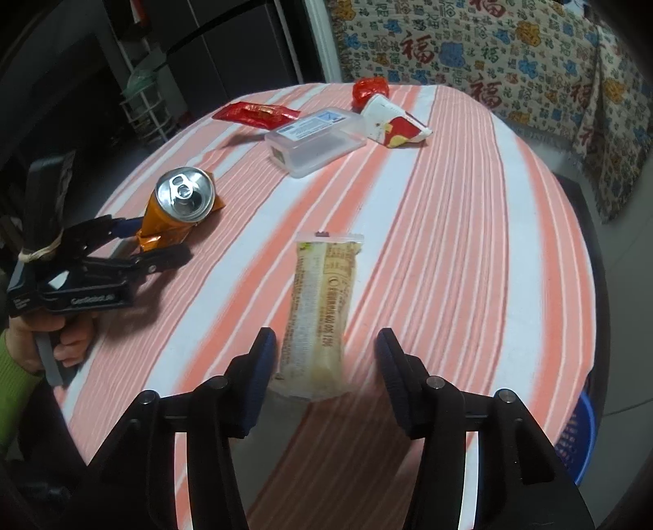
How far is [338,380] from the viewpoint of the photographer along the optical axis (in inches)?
4.62

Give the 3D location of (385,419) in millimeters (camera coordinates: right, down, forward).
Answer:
(30, 73, 104)

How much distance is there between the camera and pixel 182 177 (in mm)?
172

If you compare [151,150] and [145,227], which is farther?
[151,150]

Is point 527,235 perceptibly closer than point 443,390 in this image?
No

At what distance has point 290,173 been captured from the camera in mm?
219

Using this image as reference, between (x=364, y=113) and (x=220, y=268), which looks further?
(x=364, y=113)

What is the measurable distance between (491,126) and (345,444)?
337 mm

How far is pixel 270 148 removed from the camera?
227 mm

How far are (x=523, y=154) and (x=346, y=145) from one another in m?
0.19

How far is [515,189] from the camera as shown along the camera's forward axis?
6.28 inches

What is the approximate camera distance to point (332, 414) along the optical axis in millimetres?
111

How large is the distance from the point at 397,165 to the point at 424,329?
14.8 centimetres

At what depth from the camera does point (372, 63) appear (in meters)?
0.64

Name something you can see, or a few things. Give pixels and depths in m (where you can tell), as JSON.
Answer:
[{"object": "blue basket", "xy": [580, 440]}, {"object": "pale yellow snack wrapper", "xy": [320, 310], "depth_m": 0.132}]

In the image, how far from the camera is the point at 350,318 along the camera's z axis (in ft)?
0.45

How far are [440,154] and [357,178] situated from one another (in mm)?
86

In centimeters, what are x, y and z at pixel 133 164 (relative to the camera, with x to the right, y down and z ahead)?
(-148.3, -81.9, 139.7)
